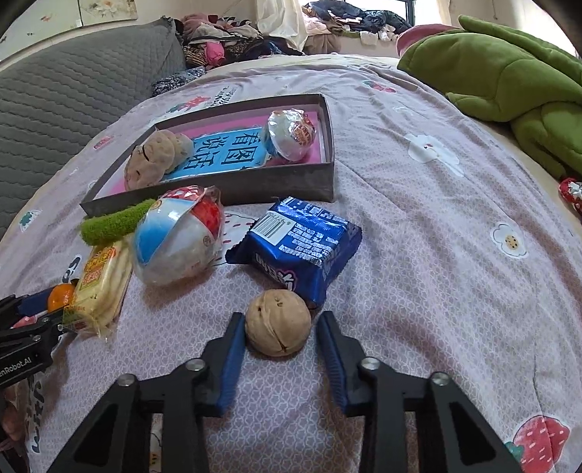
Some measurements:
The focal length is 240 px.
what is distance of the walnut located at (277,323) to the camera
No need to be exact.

101 mm

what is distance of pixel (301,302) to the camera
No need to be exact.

110 mm

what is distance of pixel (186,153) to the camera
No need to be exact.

255 mm

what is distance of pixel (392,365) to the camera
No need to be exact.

95 mm

